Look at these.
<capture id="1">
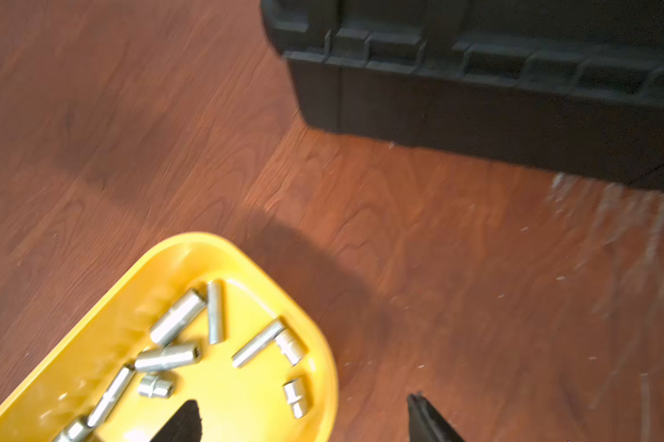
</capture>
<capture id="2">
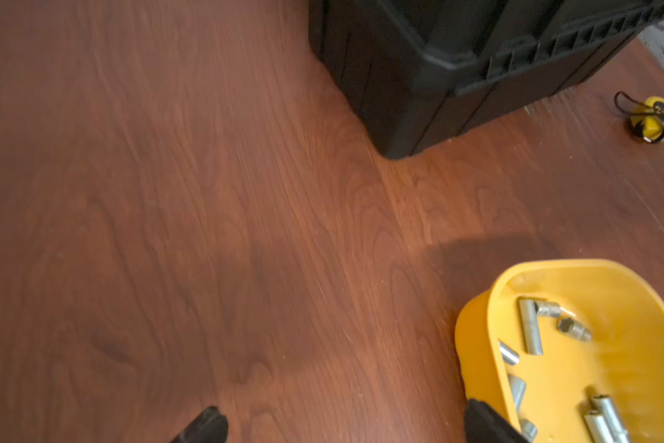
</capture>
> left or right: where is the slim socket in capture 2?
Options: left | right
right
